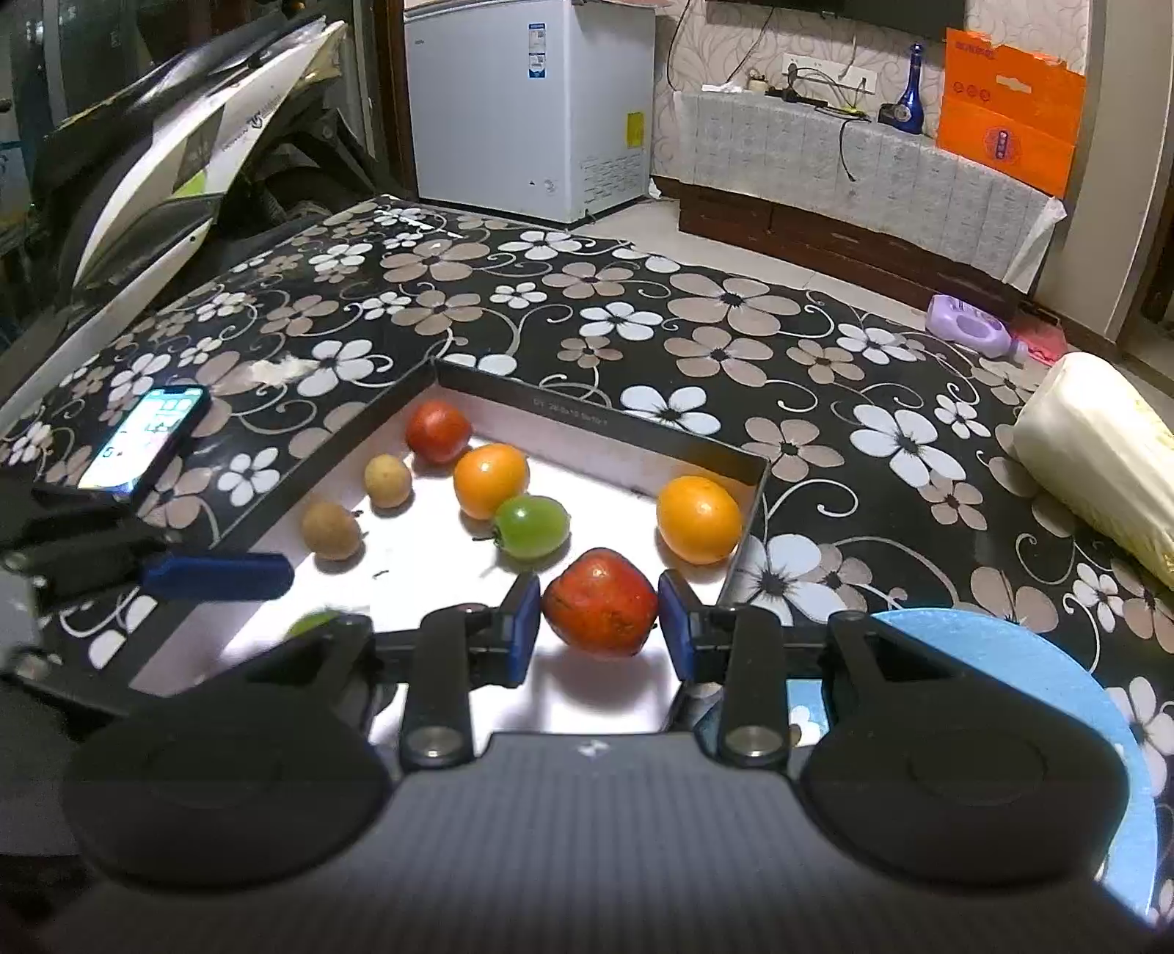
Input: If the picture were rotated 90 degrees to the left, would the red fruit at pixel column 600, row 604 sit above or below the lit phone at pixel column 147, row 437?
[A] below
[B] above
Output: B
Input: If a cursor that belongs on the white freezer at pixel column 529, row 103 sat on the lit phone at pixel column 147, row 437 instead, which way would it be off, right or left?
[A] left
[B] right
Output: A
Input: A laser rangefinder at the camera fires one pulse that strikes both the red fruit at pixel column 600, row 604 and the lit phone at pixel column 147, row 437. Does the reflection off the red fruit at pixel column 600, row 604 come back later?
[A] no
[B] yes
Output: A
